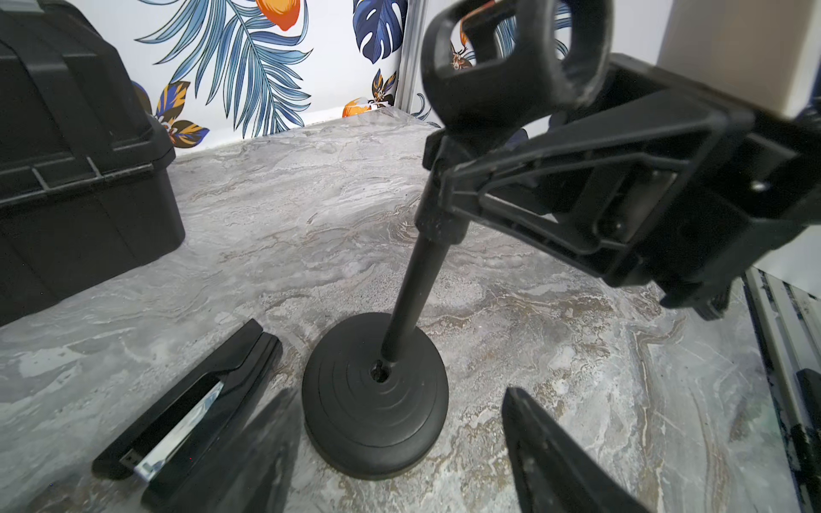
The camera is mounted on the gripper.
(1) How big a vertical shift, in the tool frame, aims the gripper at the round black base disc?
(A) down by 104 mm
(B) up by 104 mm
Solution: A
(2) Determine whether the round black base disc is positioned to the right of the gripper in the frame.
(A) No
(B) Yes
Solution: A
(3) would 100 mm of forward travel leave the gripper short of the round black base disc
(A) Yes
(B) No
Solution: B
